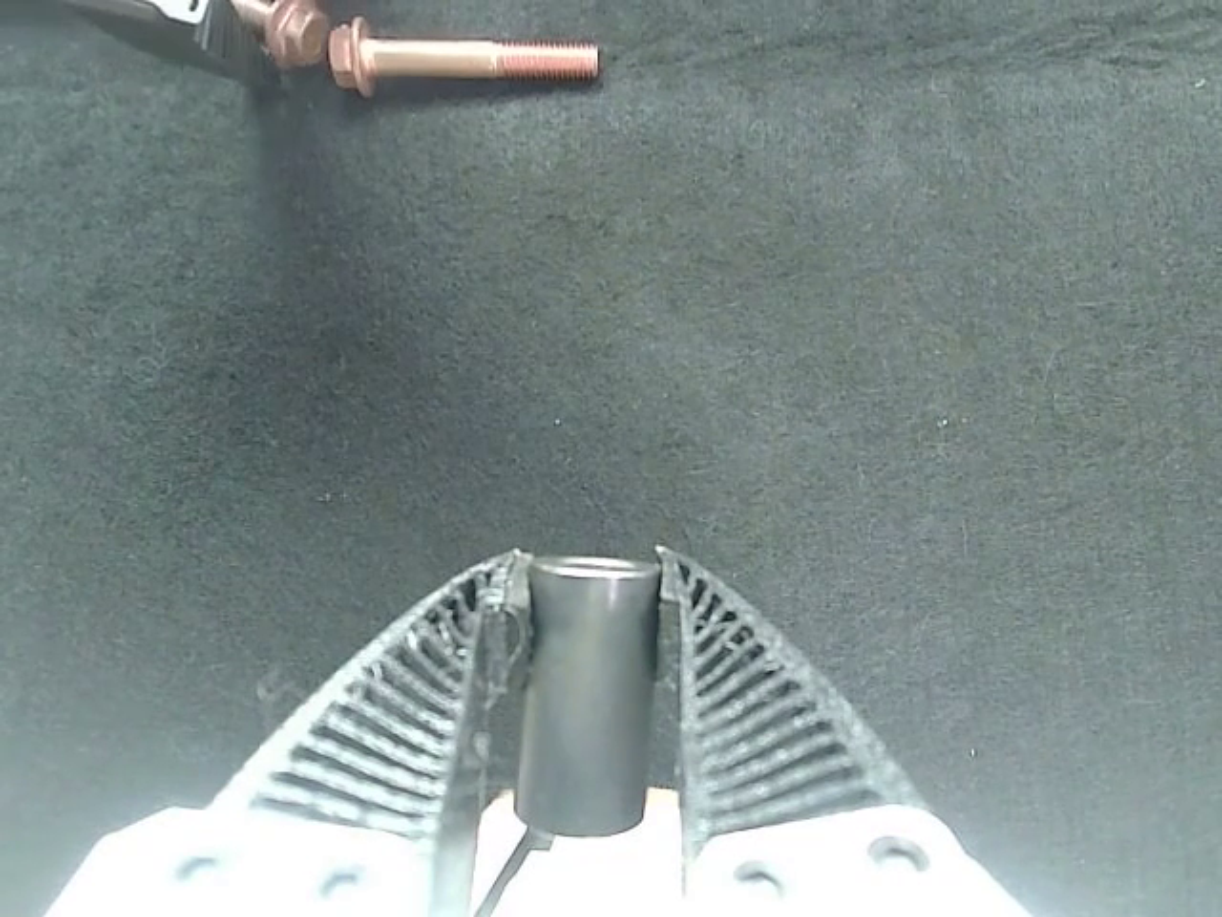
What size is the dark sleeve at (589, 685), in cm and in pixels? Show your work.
Real size ≈ 3.9 cm
Endpoints: (580, 836), (597, 558)
Apparent size = √((597 - 580)² + (836 - 558)²) = 279 px
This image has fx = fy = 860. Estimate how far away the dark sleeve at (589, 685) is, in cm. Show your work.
Distance from the camera = focal length × real size / apparent size = 860 × 3.9 / 279 = 12.0 cm
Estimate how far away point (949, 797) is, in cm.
23.3
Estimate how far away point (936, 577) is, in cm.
23.8
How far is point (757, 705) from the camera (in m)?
0.100
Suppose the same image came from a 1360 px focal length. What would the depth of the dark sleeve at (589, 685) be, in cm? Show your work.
Distance from the camera = focal length × real size / apparent size = 1360 × 3.9 / 279 = 19.0 cm
